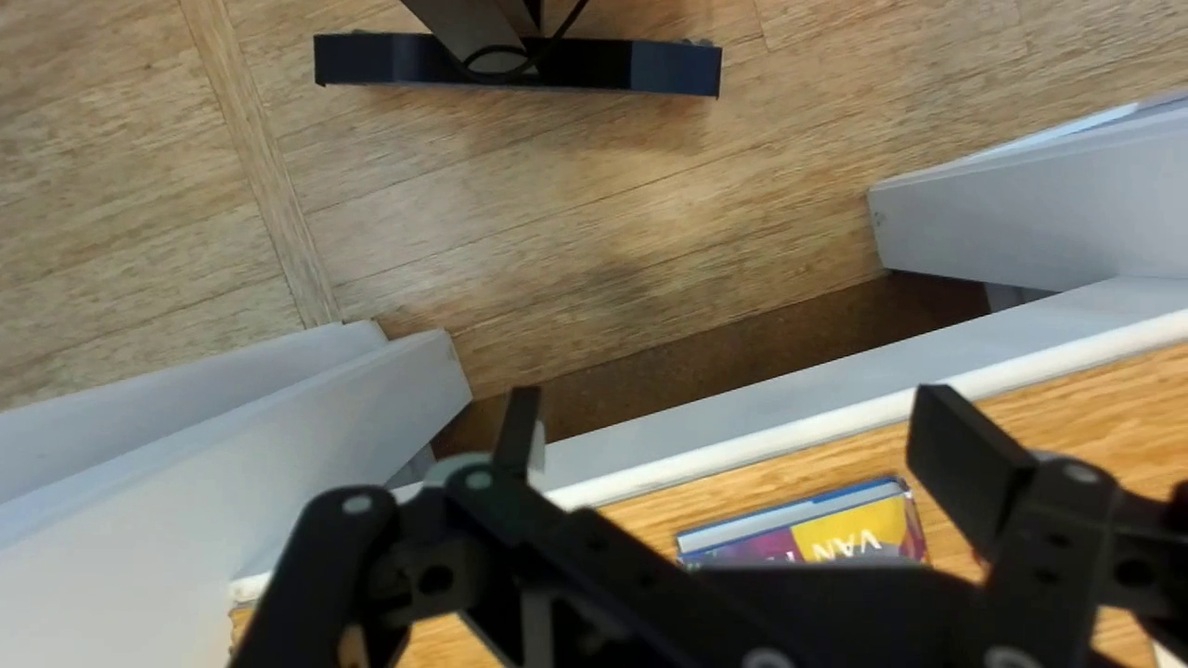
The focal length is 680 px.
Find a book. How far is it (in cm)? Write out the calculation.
Pixel: (856, 522)
Edges: (708, 525), (918, 519)
Size in the image = √((918 − 708)² + (525 − 519)²) = 210 px
True size ≈ 13.4 cm
Distance from the camera = focal length × true size / size in the image = 680 × 13.4 / 210 = 43.4 cm
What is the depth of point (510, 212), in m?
1.186
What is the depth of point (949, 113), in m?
1.113
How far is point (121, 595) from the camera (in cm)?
43.8
